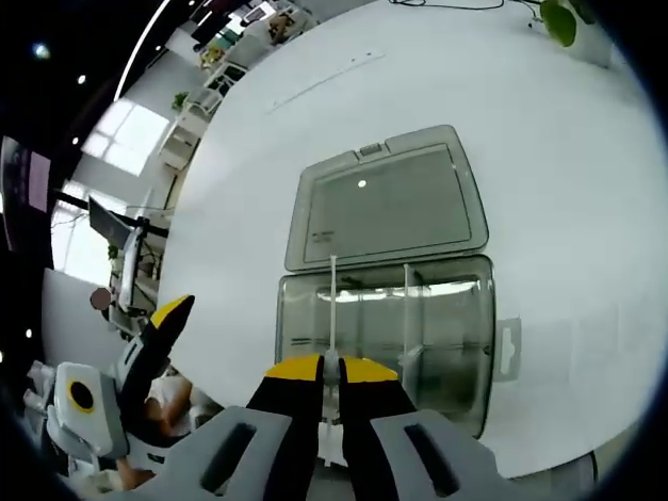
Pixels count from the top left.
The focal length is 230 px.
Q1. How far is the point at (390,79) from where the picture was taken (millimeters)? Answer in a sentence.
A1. From the viewpoint of this photo, the point at (390,79) is 250 millimeters away.

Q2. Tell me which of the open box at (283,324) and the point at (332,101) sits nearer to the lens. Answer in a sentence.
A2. Of the open box at (283,324) and the point at (332,101), the lower depth value goes to the open box at (283,324).

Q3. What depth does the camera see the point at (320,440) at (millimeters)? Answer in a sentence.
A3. Along the camera's viewing axis, the point at (320,440) is 170 millimeters out.

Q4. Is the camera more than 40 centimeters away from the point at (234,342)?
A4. No.

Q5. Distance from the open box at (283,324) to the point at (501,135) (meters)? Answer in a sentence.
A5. The point at (501,135) and the open box at (283,324) are 0.270 meters apart.

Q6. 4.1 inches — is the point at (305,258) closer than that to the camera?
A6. No.

